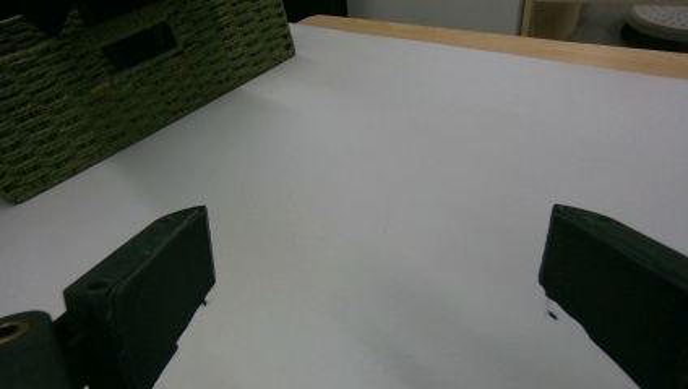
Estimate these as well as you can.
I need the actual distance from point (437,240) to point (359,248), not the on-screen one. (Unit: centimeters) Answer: Around 4.9 centimeters, point to point.
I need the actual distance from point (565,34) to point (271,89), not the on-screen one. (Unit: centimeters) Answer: Around 173.8 centimeters, point to point.
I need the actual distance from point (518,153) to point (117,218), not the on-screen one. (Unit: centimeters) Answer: Around 33.3 centimeters, point to point.
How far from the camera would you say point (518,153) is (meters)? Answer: Depth: 0.265 meters.
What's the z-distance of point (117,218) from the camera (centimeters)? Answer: I'd estimate 30.3 centimeters.
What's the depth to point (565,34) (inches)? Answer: Depth: 63.7 inches.
